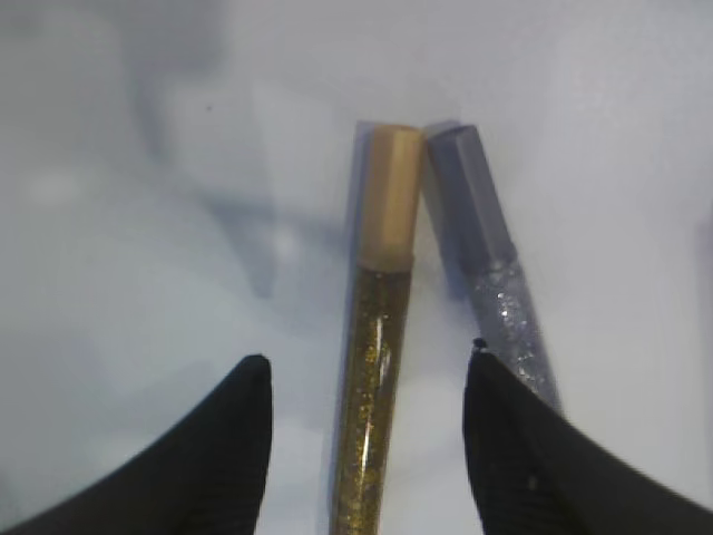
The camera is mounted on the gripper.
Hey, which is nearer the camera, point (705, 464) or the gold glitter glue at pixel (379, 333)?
gold glitter glue at pixel (379, 333)

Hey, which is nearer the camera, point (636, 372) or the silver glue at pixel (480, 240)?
silver glue at pixel (480, 240)

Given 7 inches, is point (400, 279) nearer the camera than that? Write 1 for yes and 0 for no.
1

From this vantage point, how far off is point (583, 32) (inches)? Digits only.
4.7

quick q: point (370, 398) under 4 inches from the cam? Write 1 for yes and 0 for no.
0

